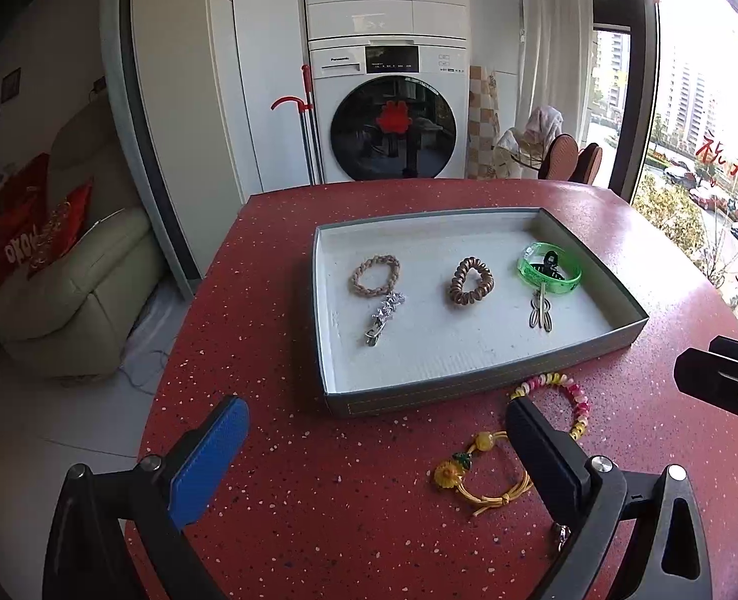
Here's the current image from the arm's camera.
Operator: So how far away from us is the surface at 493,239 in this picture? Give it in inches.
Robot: It's 13.7 inches away.
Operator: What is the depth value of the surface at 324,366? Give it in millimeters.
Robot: The camera is 197 millimeters from the surface at 324,366.
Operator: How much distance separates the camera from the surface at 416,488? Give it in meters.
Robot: Somewhere near 0.162 meters.
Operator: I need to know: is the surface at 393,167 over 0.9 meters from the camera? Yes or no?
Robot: yes
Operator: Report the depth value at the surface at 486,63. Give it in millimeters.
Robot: Roughly 986 millimeters.
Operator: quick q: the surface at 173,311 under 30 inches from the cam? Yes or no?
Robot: no
